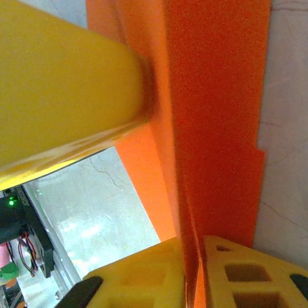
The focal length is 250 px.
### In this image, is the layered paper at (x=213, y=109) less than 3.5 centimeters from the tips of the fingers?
nope

